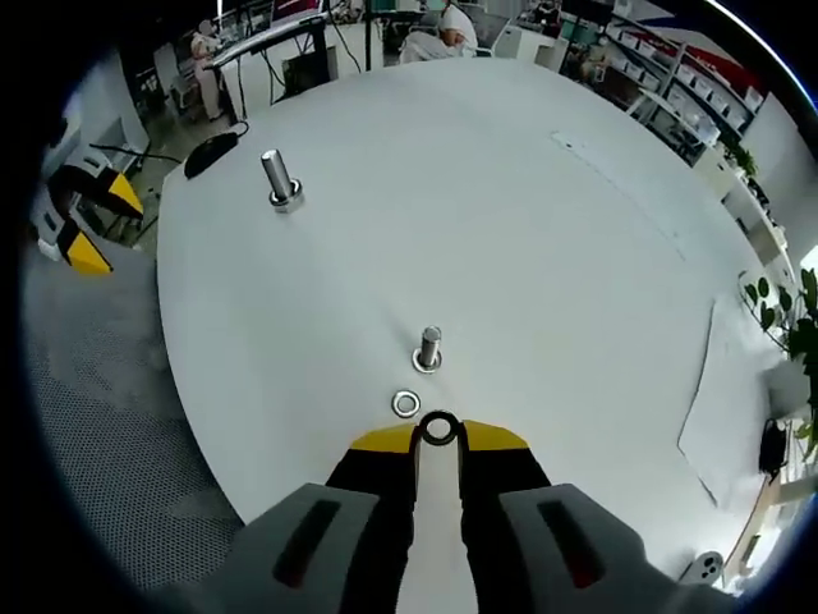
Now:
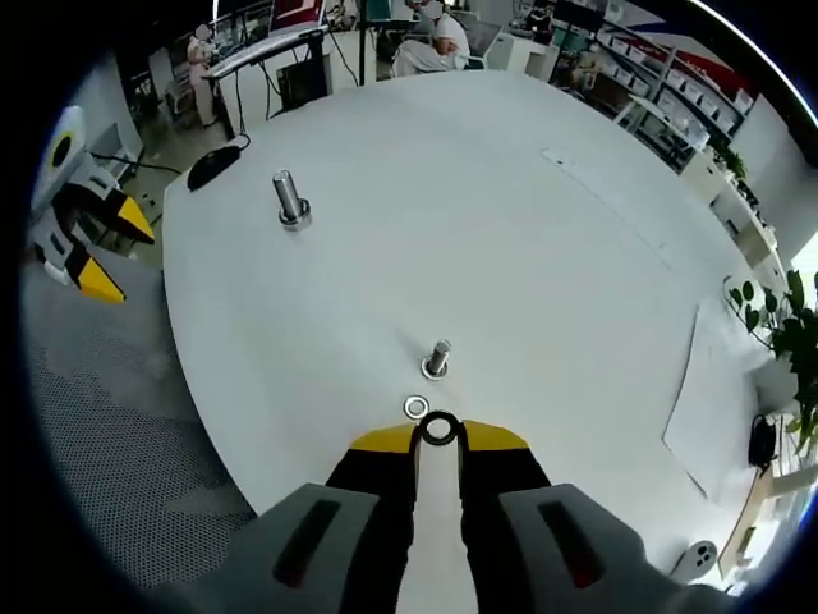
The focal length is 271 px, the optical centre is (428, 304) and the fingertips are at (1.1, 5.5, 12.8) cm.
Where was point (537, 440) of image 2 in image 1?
[537, 440]
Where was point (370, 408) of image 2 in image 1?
[364, 406]
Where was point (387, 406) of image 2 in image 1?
[375, 401]
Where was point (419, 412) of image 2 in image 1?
[409, 408]
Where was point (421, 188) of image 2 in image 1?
[421, 169]
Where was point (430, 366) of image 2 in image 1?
[421, 358]
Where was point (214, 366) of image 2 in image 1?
[202, 358]
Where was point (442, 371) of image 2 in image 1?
[436, 364]
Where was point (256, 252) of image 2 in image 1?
[246, 236]
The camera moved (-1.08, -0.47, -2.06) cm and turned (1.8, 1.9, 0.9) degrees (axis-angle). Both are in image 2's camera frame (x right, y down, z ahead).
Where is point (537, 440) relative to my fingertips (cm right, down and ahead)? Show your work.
In image 1: (537, 440)
Lens distortion: too large to triangulate
Depth ≈ 19.0 cm
Right of the camera ≈ 9.0 cm
Down from the camera ≈ 11.2 cm
From the fingertips = (right, down, depth) − fingertips = (9.0, 11.2, 19.0) − (1.1, 5.5, 12.8) = (7.9, 5.7, 6.2) cm
Between the fingers? no
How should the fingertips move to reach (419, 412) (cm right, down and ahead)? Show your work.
In image 1: (409, 408)
Lens distortion: small
Without the rotation = (409, 408) rotated by (-1.8, -1.9, -0.9) degrees = (401, 419)
Shift in x = 401 − 419 = -18 px
Pixels from centre = 401 − 428 = -27 px
Depth = (focal length × move right − pixels from centre × move ahead) / shift = (271 × (-1.08) − (-27) × (-2.06)) / (-18) = (-292.68 − 55.62) / (-18) = -348.3 / (-18) = 19.4 cm
Right of the camera ≈ -0.7 cm
Down from the camera ≈ 8.2 cm
From the fingertips = (right, down, depth) − fingertips = (-0.7, 8.2, 19.4) − (1.1, 5.5, 12.8) = (-1.8, 2.7, 6.6) cm
Between the fingers? no
